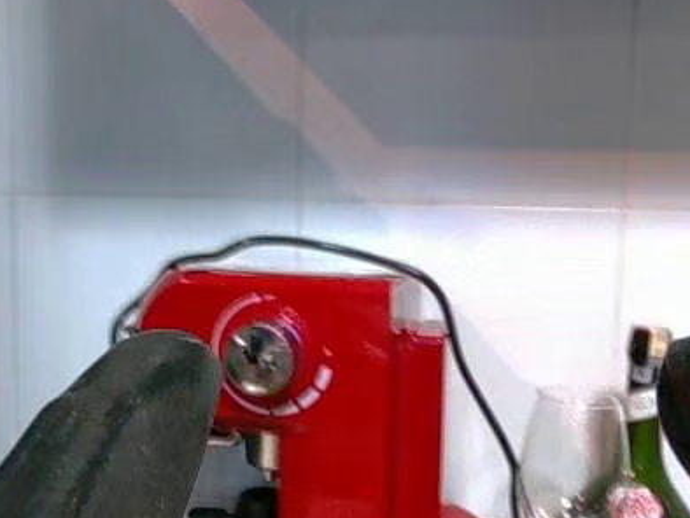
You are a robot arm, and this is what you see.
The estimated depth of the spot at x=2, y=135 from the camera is sixty-nine centimetres.
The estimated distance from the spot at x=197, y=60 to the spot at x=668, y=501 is fifty-four centimetres.
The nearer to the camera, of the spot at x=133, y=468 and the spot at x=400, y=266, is the spot at x=133, y=468.
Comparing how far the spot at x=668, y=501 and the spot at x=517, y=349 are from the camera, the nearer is the spot at x=668, y=501.
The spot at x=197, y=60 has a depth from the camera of sixty-six centimetres.
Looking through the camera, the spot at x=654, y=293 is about fifty-seven centimetres away.
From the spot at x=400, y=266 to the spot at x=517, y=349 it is twelve centimetres.
